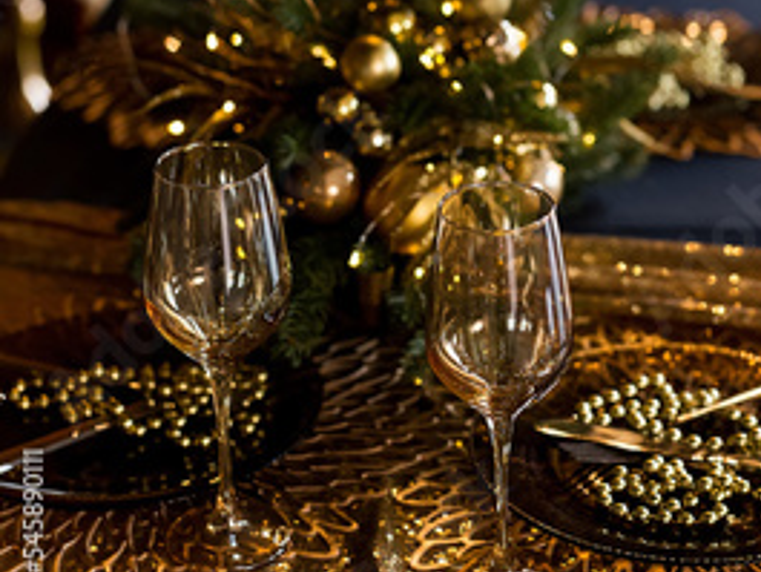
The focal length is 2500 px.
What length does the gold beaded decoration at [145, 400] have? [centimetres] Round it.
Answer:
Looks like 15 centimetres.
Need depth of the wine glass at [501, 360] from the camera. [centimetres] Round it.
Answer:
128 centimetres.
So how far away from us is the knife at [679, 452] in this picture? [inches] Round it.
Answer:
The knife at [679, 452] sits about 55 inches away.
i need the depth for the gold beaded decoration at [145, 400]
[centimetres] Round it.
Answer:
The gold beaded decoration at [145, 400] sits about 146 centimetres away.
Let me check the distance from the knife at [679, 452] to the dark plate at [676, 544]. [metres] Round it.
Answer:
~0.08 metres
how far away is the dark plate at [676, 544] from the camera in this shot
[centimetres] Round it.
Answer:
Close to 133 centimetres.
